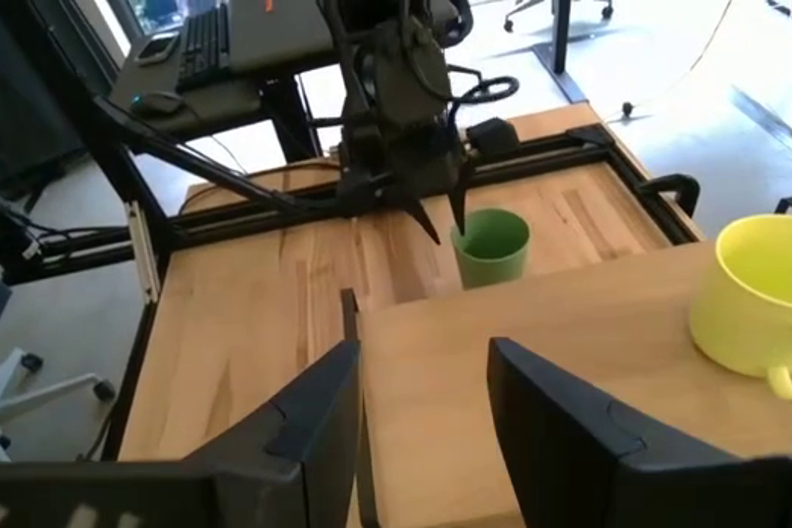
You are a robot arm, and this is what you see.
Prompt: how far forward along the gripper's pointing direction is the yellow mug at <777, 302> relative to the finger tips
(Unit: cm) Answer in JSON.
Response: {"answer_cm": 17.7}

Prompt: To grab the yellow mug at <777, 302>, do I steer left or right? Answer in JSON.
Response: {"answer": "right"}

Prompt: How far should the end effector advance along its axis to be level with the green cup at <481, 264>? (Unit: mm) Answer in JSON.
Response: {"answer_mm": 400}

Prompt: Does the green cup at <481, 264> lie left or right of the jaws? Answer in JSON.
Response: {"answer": "right"}

